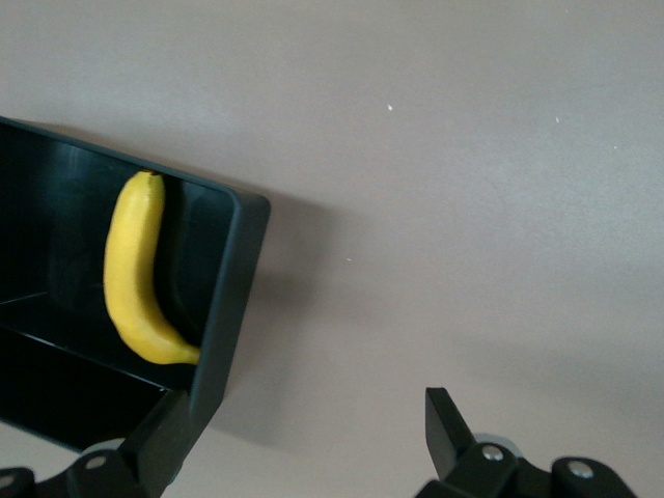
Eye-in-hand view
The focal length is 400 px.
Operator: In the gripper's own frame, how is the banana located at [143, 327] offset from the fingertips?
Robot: 0.162 meters left; 0.033 meters down; 0.200 meters forward
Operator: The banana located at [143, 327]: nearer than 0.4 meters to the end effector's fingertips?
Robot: yes
